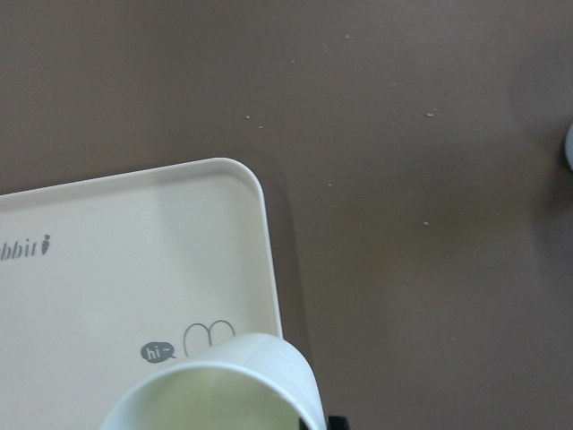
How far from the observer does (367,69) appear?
305mm

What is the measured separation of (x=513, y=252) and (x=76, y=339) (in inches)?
13.35

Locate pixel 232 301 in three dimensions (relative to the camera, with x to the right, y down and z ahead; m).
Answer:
(-0.042, 0.067, 0.314)

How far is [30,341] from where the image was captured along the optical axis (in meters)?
0.346

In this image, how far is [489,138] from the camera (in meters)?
0.286

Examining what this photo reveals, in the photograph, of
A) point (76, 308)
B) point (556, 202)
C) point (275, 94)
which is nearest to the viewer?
point (556, 202)

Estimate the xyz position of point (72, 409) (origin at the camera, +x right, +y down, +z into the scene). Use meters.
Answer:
(-0.175, 0.160, 0.336)

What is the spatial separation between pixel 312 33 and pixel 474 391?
0.922ft

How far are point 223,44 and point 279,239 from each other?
0.161m

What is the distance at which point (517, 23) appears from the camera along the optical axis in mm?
287

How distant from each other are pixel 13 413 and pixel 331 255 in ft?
0.983

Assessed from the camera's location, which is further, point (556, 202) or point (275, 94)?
point (275, 94)

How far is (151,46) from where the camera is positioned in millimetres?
341

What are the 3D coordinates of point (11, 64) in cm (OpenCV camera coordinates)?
(-24.6, -13.3, 36.7)

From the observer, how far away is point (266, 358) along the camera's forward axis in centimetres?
20.4

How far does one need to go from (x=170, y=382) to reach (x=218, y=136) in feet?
0.632

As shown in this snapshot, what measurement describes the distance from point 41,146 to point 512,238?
0.379 metres

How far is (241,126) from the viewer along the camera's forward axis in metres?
0.322

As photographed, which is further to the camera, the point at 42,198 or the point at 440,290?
the point at 42,198

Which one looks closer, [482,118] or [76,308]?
[482,118]

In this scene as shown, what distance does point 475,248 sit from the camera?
28.4cm

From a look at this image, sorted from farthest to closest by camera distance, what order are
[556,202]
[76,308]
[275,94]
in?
[76,308] → [275,94] → [556,202]

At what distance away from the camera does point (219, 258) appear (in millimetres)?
318
